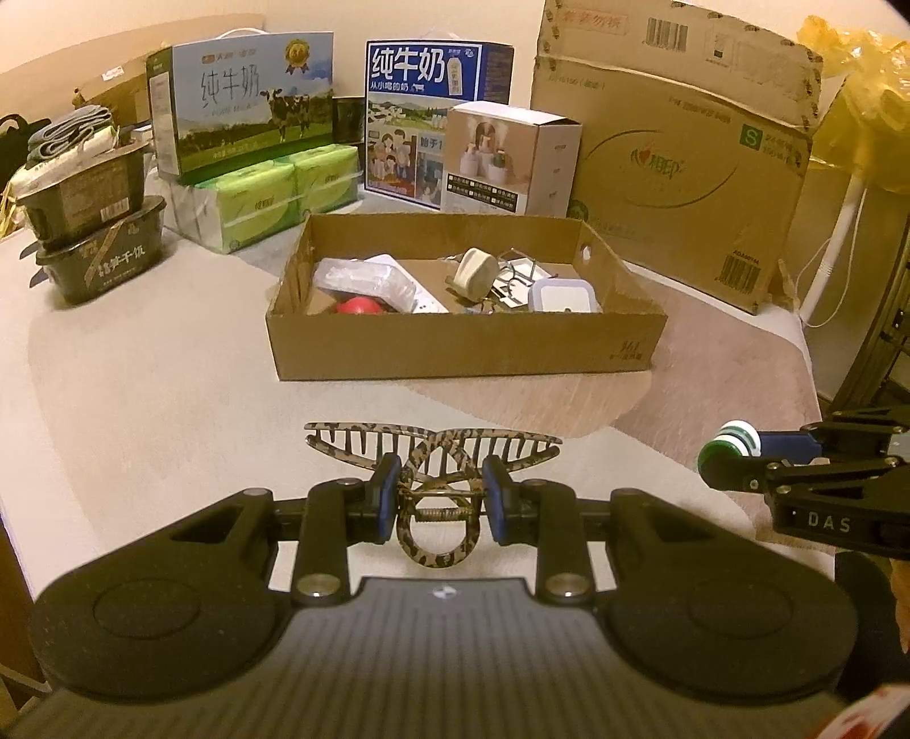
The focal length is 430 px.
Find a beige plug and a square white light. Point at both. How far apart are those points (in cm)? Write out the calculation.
Beige plug: pixel (472, 273), depth ≈ 40.7 cm
Square white light: pixel (561, 296), depth ≈ 36.7 cm
Difference across the image ≈ 8.1 cm
Depth difference = 40.7 − 36.7 = 4.0 cm
Distance = √(difference across the image² + depth difference²) = √(8.1² + 4.0²) = 9.0 cm
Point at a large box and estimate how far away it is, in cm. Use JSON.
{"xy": [677, 142], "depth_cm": 42.9}
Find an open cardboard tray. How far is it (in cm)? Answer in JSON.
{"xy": [467, 347], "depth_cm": 32.5}
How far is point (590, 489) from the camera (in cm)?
27.1
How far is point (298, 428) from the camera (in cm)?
29.4
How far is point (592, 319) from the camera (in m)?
0.321
